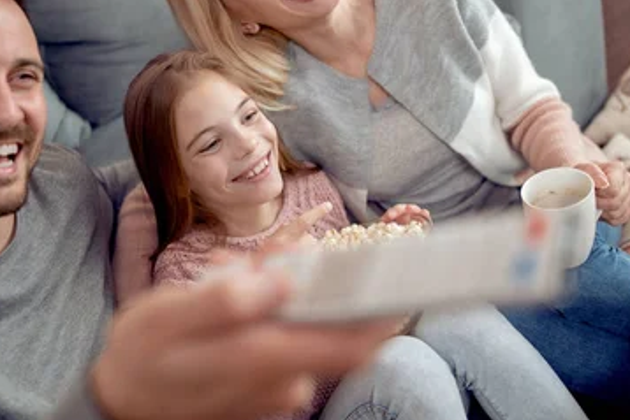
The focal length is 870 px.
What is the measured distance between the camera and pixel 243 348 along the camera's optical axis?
1.61ft

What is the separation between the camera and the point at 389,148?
138 centimetres

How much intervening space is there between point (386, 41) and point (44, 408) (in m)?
0.76

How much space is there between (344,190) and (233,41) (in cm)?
29

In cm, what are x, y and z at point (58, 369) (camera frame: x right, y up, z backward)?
(-31, -19, -102)

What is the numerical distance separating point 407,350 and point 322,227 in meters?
0.28

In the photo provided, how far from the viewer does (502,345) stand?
1129 millimetres

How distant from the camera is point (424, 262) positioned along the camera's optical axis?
1.75 feet

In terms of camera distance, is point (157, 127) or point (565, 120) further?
point (565, 120)

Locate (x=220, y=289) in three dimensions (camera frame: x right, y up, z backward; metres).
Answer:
(-0.05, -0.04, -0.48)

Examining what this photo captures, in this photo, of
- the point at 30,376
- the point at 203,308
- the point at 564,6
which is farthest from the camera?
the point at 564,6

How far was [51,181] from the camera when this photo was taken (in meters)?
1.17

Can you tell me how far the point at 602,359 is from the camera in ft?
4.18

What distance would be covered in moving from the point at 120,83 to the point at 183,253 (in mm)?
601

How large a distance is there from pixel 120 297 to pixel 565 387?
2.05 ft

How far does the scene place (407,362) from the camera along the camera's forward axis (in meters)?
1.03

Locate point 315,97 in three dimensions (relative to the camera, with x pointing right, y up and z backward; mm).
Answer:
(1, 175, -1356)

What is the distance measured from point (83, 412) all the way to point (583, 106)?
70.6 inches

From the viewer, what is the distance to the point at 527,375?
112 centimetres

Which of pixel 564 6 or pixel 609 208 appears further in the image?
pixel 564 6

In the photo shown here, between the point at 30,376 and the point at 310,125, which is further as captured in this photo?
the point at 310,125

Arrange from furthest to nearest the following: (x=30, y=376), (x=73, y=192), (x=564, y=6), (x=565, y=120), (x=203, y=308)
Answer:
(x=564, y=6) → (x=565, y=120) → (x=73, y=192) → (x=30, y=376) → (x=203, y=308)

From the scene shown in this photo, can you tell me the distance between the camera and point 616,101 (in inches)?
76.3
